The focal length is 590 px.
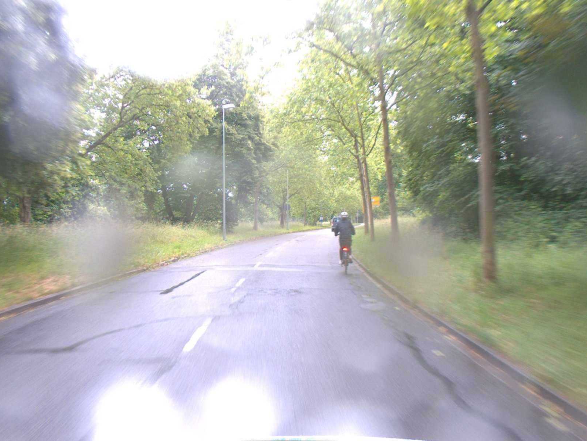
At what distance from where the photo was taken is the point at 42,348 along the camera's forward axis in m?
7.34

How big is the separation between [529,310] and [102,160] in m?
29.6

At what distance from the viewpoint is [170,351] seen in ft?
23.7

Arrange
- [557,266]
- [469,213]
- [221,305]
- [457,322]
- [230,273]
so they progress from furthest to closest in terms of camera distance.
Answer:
[469,213], [230,273], [557,266], [221,305], [457,322]

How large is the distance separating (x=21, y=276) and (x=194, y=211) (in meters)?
38.5

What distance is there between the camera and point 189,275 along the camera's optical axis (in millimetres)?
17372

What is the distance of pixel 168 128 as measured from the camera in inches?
1323

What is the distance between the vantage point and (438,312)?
9.45m

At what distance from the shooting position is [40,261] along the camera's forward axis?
18.0 metres

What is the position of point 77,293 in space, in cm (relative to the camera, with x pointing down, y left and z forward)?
(156, 484, 1321)

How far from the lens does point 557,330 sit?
7775 mm

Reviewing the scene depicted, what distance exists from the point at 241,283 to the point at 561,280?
7.25 meters

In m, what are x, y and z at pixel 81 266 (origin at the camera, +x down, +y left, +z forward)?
(1.29, 6.20, 17.31)

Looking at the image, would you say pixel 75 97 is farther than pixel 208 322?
Yes

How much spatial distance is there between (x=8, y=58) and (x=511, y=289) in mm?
9862

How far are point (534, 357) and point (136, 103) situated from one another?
29.6 m

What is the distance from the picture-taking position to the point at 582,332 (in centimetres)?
735

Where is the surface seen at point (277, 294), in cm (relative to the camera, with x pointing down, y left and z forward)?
(150, 34, 1261)

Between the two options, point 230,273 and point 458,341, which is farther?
point 230,273

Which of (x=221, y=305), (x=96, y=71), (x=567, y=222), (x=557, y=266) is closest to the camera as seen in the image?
(x=221, y=305)

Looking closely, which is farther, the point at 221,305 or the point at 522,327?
the point at 221,305

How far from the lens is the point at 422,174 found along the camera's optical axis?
30917 millimetres

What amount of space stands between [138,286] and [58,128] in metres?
4.14
